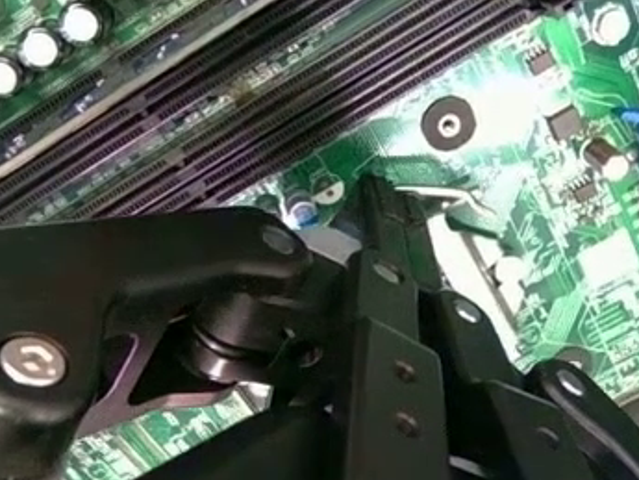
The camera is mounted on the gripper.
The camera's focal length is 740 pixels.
[INFO] the spot at (556, 128) z-depth (inches): 6.4
[INFO] the spot at (221, 265) z-depth (inches): 4.1
[INFO] the spot at (404, 78) z-depth (inches): 5.9
[INFO] the spot at (19, 117) z-depth (inches): 5.5
[INFO] the spot at (221, 308) z-depth (inches): 4.5
[INFO] the spot at (376, 388) z-depth (inches): 3.4
[INFO] d(the spot at (2, 395), the spot at (404, 78)) (inches): 4.2
